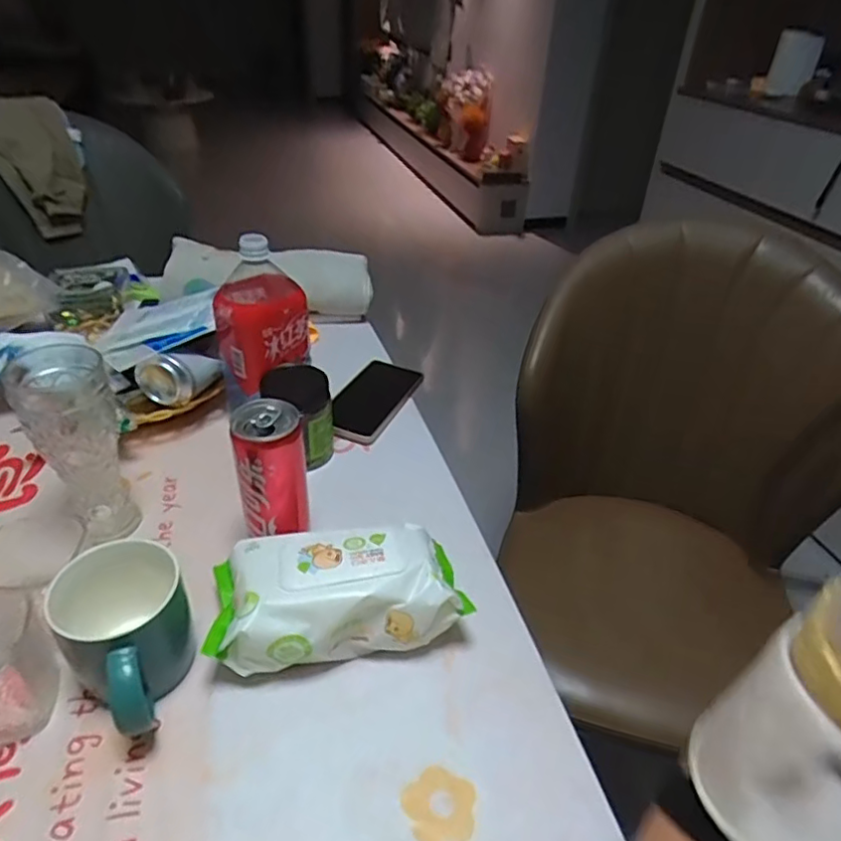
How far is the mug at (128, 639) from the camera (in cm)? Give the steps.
Edges: (129, 538), (129, 738)
Real span ≈ 14.1 cm
Span in the image = 738 - 538 = 200 px
Focal length ≈ 600 px
Depth = focal length * real span / span in the image = 600 * 14.1 / 200 = 42.3 cm
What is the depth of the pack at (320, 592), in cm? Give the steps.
Edges: (200, 649), (474, 606)
Real span ≈ 21.6 cm
Span in the image = sqrt((474 - 200)^2 + (649 - 606)^2) = 277 px
Depth = focal length * real span / span in the image = 600 * 21.6 / 277 = 46.8 cm
